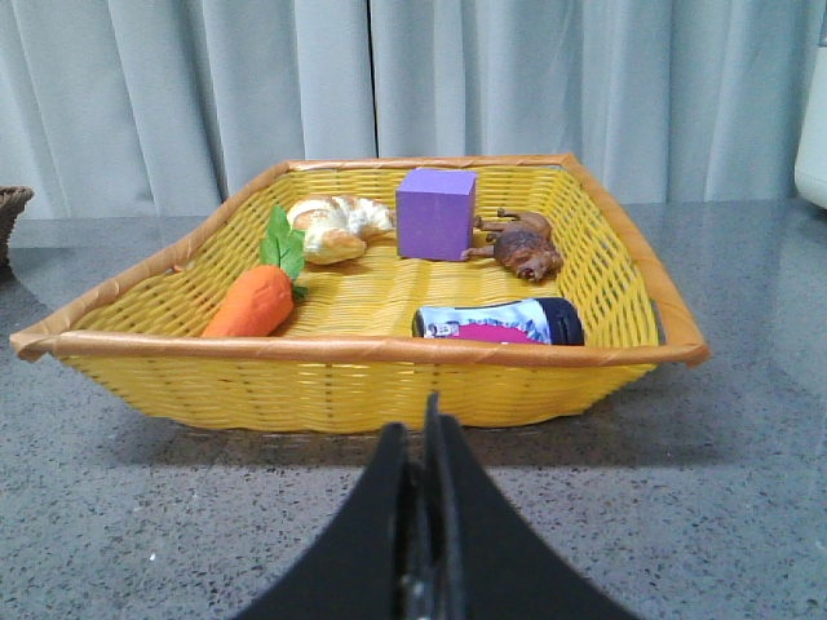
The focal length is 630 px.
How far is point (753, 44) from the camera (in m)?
0.657
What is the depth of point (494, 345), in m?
0.252
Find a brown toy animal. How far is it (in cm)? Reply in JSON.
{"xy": [523, 248], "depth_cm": 47.2}
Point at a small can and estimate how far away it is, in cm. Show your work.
Location: (535, 319)
Edge pixels: (414, 320), (580, 320)
Span in pixels = 580 - 414 = 166 px
Actual span ≈ 8.0 cm
Distance = focal length · actual span / span in pixels = 630 · 8.0 / 166 = 30.4 cm
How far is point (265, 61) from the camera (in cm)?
73.4
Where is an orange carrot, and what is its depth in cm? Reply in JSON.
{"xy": [256, 304], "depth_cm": 38.9}
